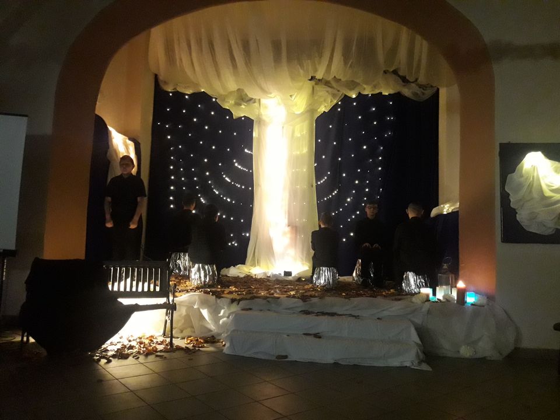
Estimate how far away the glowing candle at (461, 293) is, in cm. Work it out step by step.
Endpoints: (461, 280), (461, 305)
Physical span ≈ 24.7 cm
Span in the image = 305 − 280 = 25 px
Focal length ≈ 450 px
Distance = focal length × physical span / span in the image = 450 × 24.7 / 25 = 444.6 cm
